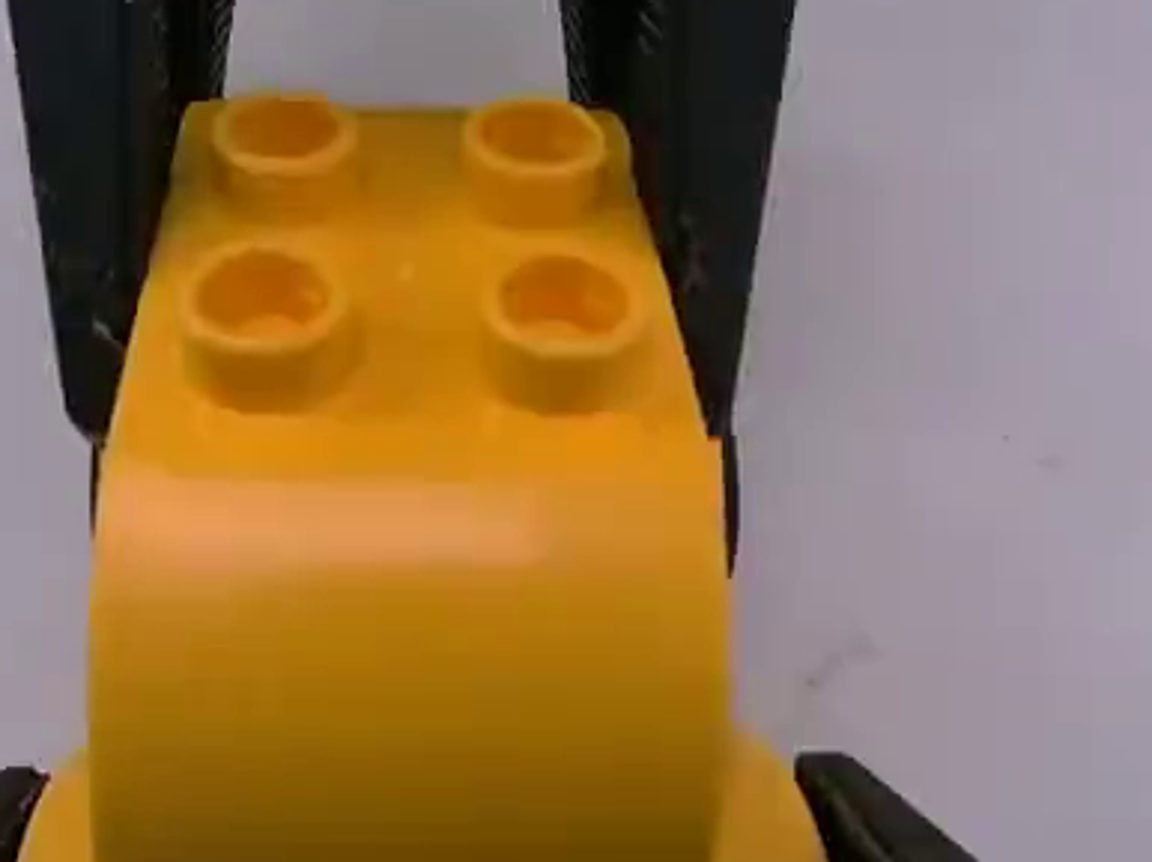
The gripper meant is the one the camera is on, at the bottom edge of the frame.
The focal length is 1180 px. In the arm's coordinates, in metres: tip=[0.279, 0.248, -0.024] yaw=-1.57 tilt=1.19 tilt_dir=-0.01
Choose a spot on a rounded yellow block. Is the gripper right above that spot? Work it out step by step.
Rounded yellow block: pixel (410, 672)
Spot straight below the gripper: (435, 830)
Offset right in the image: about -0.002 m
Offset up in the image: about -0.009 m (measured parallel to the ground, though from here the point appears above the landing spot)
Image right, in the arm's axes = (cos(yaw), sin(yaw)) = (cos(-1.57), sin(-1.57)) = (0.001, -1.000)
Image up, in the arm's axes = (-sin(yaw), cos(yaw)) = (1.000, 0.001)
Move = offset right * image right + offset up * image up = -0.002 * (0.001, -1.000) + (-0.009) * (1.000, 0.001) = (-0.009, 0.002) m
Goal = tip + move = (0.279, 0.248) + (-0.009, 0.002) = (0.270, 0.250) m
Distance to move = sqrt((-0.009)^2 + 0.002^2) = 0.009 m
Lined up (within 0.02 m)? 0.009 < 0.02, so yes
